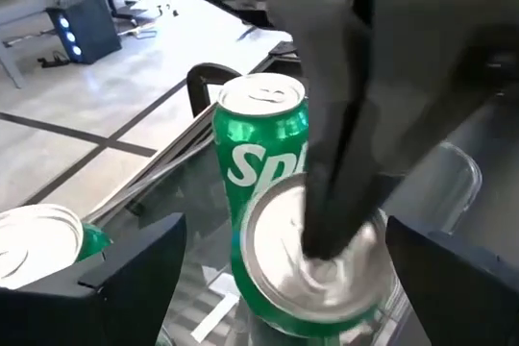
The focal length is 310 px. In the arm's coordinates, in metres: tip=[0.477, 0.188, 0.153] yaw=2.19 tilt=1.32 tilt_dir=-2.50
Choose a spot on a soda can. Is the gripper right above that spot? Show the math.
Soda can: at (31, 240)
Where the gripper would land: (288, 273)
Error right in the picture ≈ -0.097 m
Error up in the picture ≈ 0.003 m
Picture right, in the arm's axes = (cos(yaw), sin(yaw)) = (cos(2.19), sin(2.19)) = (-0.580, 0.814)
Picture up, in the arm's axes = (-sin(yaw), cos(yaw)) = (-0.814, -0.580)
Move = error right · picture right + error up · picture up = -0.097 · (-0.580, 0.814) + 0.003 · (-0.814, -0.580) = (0.054, -0.081) m
New position = tip + move = (0.477, 0.188) + (0.054, -0.081) = (0.531, 0.107) m
Distance to move = √(0.054² + (-0.081)²) = 0.097 m
Lined up (within 0.02 m)? 0.097 ≥ 0.02, so no
